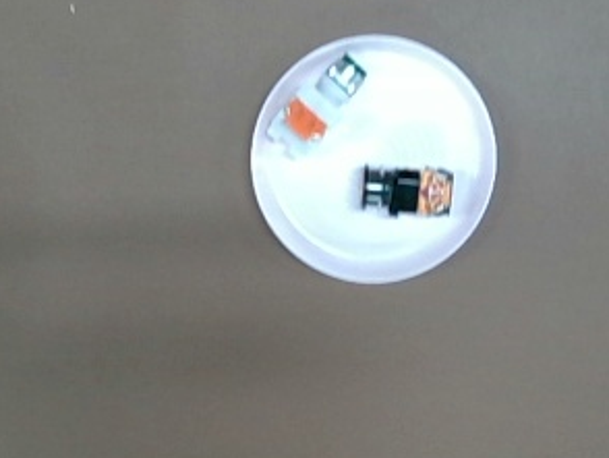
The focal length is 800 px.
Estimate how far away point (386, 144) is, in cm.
61.6
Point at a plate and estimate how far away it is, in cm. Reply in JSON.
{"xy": [417, 112], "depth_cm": 61.1}
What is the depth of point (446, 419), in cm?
64.7
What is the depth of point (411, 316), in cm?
63.7
